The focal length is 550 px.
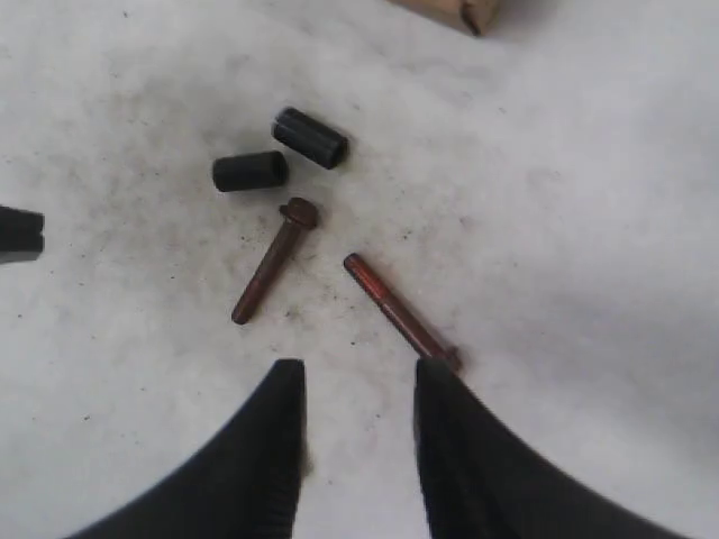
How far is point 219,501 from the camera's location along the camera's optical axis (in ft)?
0.22

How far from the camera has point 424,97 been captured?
0.25 metres

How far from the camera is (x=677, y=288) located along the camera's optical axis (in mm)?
221

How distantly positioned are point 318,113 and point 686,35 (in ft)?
0.52

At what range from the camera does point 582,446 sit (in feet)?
0.78

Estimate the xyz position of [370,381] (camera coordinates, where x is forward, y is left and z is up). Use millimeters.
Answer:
(268, -4, -67)

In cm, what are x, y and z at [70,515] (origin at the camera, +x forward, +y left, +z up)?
(34.0, 17.9, -16.8)

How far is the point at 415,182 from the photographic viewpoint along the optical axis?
25.6 cm

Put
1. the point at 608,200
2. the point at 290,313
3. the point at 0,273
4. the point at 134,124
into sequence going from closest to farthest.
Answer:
the point at 608,200, the point at 290,313, the point at 134,124, the point at 0,273

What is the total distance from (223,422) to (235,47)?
199 millimetres

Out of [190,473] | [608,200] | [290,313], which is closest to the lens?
[190,473]

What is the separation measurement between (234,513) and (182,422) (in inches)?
10.53

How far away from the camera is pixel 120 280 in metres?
0.32

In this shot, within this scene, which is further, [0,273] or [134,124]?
[0,273]

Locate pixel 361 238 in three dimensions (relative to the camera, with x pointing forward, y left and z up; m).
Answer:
(0.266, 0.000, 0.003)

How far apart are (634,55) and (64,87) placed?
0.990 feet

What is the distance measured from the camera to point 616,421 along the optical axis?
231 millimetres

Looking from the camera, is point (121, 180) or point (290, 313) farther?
point (121, 180)

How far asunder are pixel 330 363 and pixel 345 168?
9.7 centimetres

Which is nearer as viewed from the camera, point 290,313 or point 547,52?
point 547,52

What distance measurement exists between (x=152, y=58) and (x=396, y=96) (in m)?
0.14

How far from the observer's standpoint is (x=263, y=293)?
0.923ft

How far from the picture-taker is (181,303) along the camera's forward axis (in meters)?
0.30
